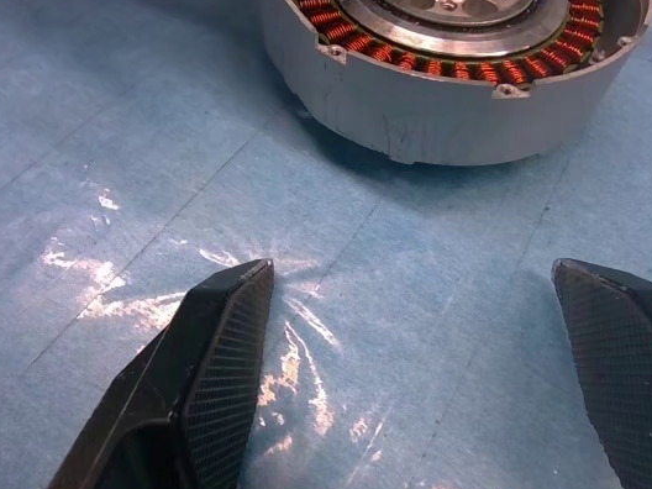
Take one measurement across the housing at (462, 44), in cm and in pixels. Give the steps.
Physical span ≈ 8.8 cm
Edges: (266, 44), (635, 44)
Apparent span = 635 − 266 = 369 px
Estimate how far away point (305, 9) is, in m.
0.121
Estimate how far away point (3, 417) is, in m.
0.092
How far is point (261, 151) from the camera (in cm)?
12.9
